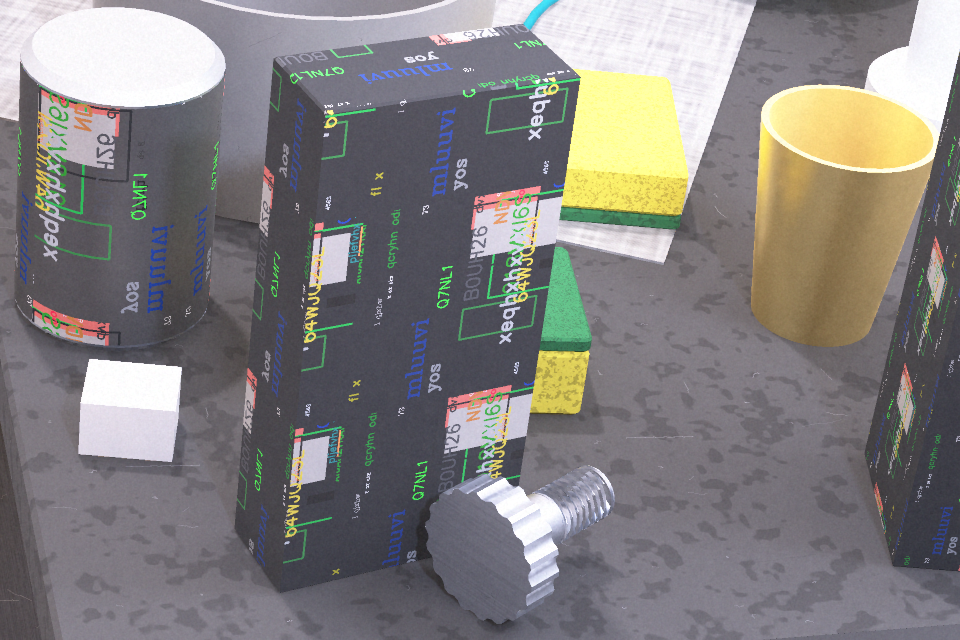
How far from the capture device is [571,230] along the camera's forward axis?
1.111 metres

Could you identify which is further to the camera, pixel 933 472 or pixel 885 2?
pixel 885 2

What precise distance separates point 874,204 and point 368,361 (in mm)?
254

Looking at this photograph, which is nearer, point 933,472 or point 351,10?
point 933,472

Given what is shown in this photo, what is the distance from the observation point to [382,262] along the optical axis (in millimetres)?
832

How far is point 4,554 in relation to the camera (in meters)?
2.161

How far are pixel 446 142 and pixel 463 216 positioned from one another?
30mm

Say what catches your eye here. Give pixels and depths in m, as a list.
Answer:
- box (396, 290): 0.841 m
- can (117, 177): 0.954 m

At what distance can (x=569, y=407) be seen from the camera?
993mm

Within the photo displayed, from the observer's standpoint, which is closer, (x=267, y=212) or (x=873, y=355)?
(x=267, y=212)

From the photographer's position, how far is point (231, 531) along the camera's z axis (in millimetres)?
914

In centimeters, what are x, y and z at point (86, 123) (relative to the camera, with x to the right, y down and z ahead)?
(-13.9, -7.0, 94.3)

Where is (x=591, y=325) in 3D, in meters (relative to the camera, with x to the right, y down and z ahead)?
(0.044, 0.002, 1.053)

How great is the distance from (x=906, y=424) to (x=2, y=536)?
4.471 feet

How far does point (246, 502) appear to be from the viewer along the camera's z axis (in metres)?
0.900

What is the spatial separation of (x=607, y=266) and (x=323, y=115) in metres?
0.318

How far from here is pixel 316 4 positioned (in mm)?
1212

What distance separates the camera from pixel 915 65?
1.183 m
